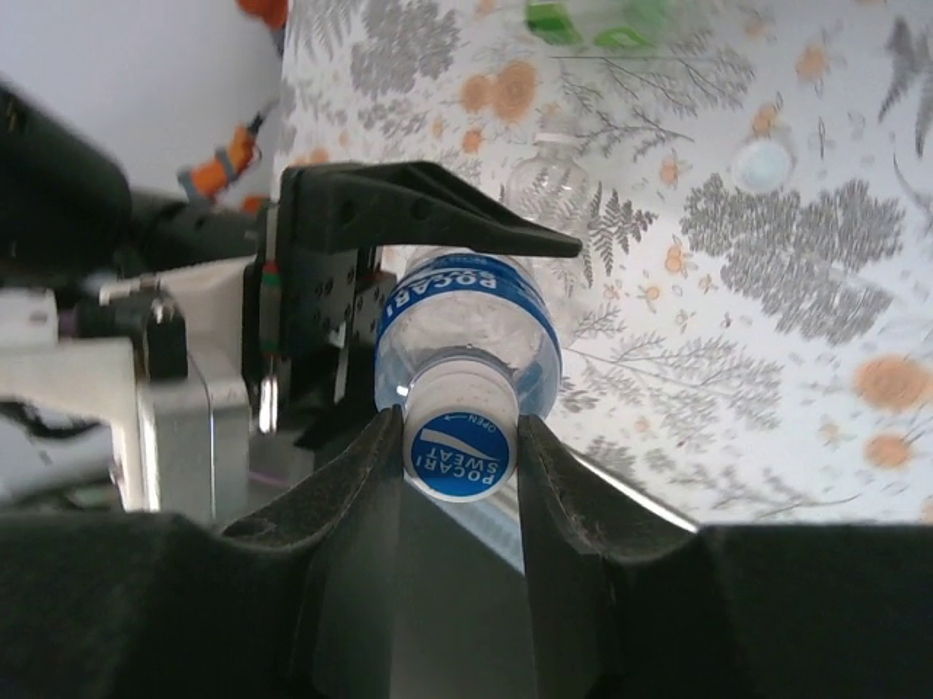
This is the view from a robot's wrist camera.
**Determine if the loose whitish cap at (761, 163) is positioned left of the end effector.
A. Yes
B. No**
B

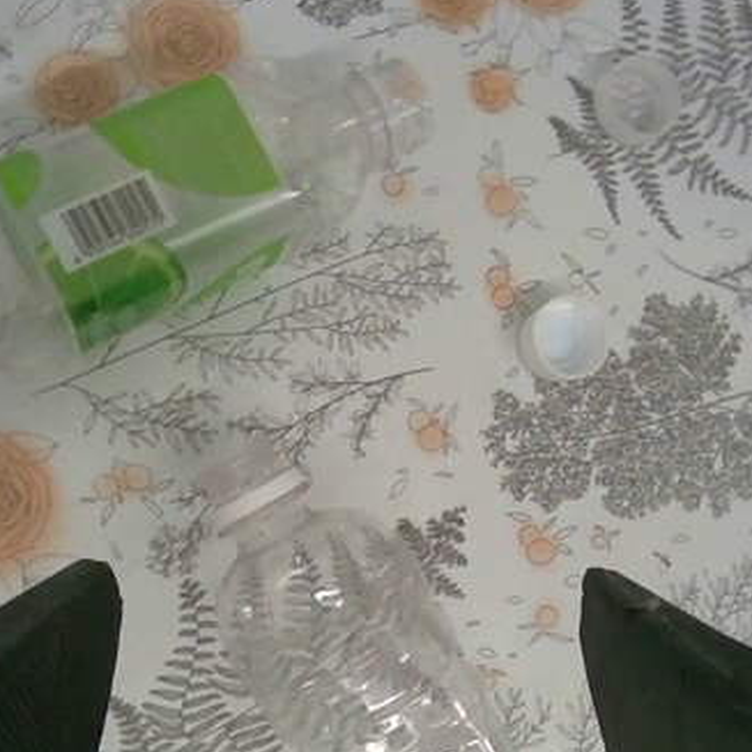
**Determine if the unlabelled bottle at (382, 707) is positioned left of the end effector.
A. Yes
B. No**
B

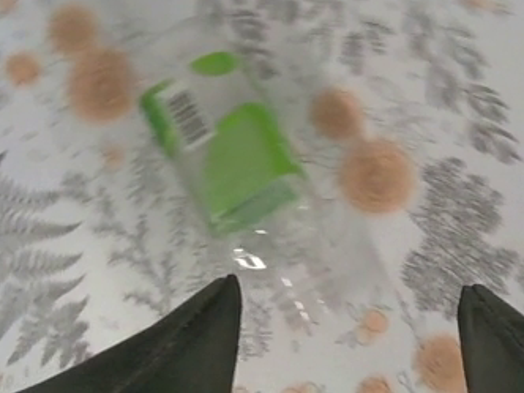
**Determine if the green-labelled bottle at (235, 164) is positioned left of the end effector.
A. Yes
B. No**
A

